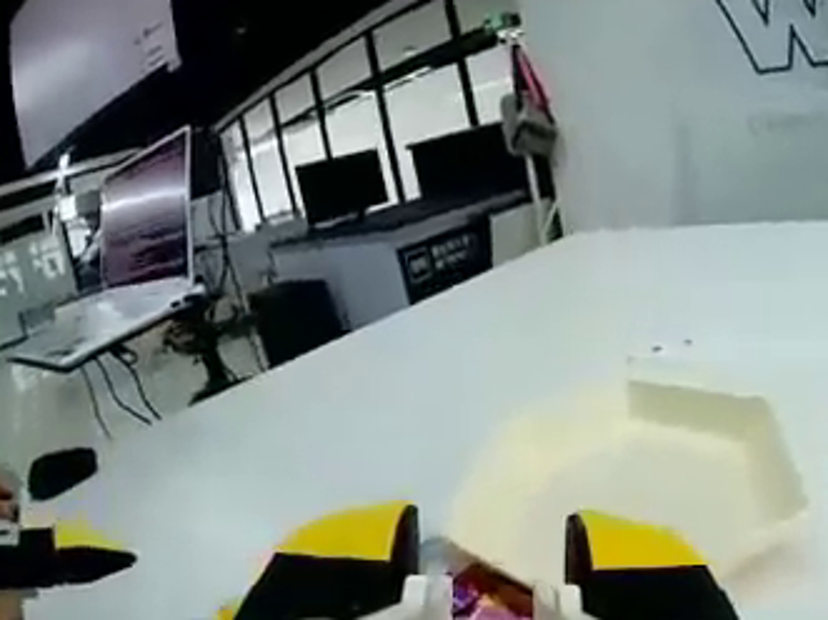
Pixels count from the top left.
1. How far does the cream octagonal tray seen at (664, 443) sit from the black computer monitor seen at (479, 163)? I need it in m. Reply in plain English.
~3.318 metres
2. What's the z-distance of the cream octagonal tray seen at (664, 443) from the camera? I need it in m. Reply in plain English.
The camera is 0.342 metres from the cream octagonal tray seen at (664, 443).
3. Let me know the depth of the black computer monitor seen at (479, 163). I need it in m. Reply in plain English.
I'd estimate 3.542 metres.
